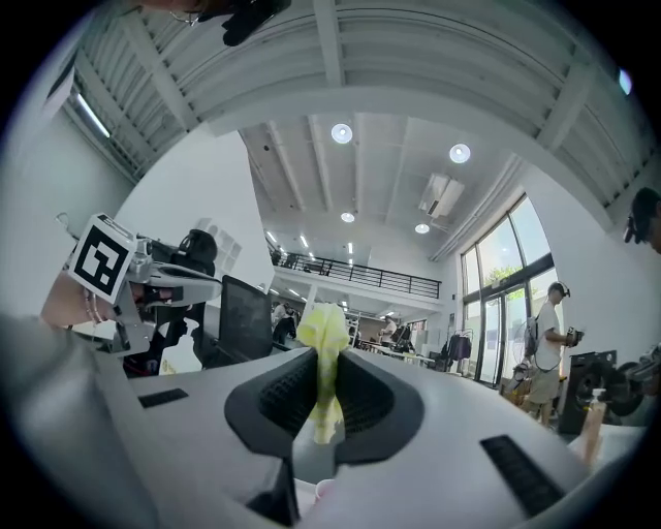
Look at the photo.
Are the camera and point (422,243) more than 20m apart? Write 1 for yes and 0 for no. 0
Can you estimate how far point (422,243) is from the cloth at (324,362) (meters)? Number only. 7.62
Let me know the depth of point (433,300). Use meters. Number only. 5.46
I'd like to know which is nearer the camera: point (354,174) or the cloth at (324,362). cloth at (324,362)
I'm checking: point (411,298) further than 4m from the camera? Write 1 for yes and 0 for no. 1
